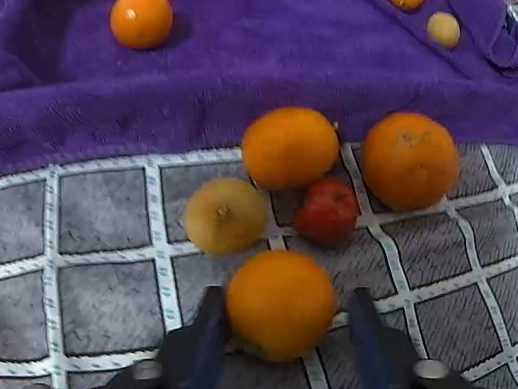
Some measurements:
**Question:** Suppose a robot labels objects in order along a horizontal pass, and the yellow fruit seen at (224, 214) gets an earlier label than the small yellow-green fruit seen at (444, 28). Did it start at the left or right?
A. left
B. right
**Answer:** A

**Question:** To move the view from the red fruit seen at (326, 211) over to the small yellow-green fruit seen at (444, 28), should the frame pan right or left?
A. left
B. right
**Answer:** B

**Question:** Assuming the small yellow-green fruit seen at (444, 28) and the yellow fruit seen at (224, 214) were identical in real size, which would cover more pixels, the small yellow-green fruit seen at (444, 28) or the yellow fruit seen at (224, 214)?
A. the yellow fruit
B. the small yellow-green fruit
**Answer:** A

